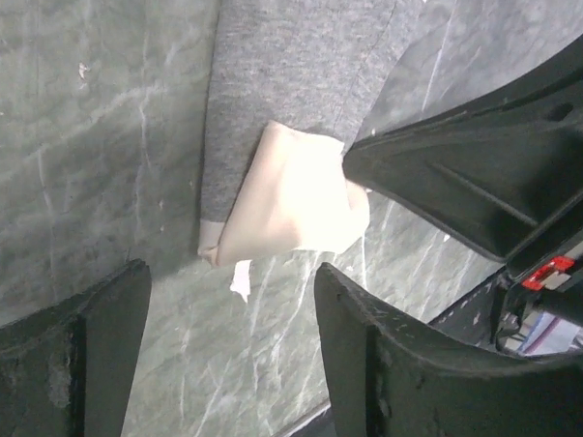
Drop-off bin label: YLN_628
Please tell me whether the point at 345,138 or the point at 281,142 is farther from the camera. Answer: The point at 345,138.
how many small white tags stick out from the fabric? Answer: One
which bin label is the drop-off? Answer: YLN_628
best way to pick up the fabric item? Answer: Pinch a fold gently and lift
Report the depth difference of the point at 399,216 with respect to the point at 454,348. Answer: 17.5 centimeters.
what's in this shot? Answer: A grey fabric item with a pale peach folded end and a small white tag lies on a grey-green marbled surface, with dark gripper parts around the edges.
